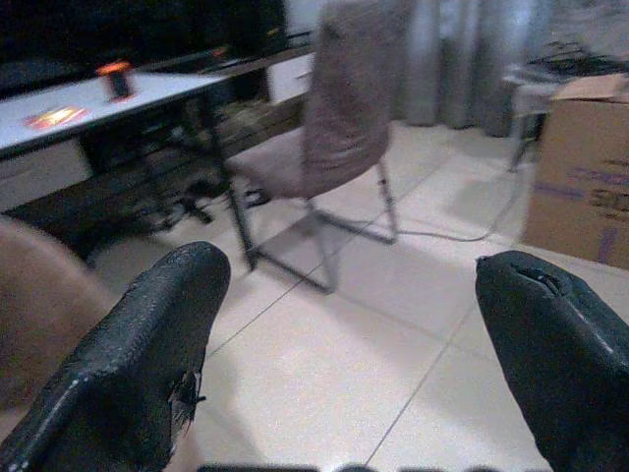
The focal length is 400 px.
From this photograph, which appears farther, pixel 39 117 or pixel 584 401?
pixel 39 117

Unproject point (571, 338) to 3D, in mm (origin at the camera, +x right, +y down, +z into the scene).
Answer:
(42, 17, 66)

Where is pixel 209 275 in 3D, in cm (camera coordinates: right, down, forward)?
(-2.4, 0.9, 9.0)

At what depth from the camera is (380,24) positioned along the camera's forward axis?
95.9 cm

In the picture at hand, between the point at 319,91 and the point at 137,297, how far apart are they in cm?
95.7

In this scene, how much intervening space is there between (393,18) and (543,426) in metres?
1.093

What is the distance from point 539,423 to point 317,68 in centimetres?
94.4

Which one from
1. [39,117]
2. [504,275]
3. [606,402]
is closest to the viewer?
[606,402]

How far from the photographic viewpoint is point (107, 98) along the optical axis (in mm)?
1105

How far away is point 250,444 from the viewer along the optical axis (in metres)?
0.950

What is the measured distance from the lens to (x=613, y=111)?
1063 mm

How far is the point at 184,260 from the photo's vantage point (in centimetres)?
8.4

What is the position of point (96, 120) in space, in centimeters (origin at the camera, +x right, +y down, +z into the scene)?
(-52.5, -27.5, 94.1)

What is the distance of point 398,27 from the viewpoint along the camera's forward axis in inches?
40.21

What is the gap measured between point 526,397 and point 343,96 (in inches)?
38.52

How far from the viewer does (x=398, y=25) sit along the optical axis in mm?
1017

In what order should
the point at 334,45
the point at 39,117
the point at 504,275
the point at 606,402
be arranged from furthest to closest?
the point at 39,117, the point at 334,45, the point at 504,275, the point at 606,402

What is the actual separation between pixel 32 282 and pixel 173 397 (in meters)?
0.671

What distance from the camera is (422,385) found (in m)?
1.018

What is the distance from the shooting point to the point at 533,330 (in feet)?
0.248

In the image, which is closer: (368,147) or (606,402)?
(606,402)

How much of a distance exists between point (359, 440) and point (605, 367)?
3.221 feet

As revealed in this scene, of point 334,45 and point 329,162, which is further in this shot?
point 329,162
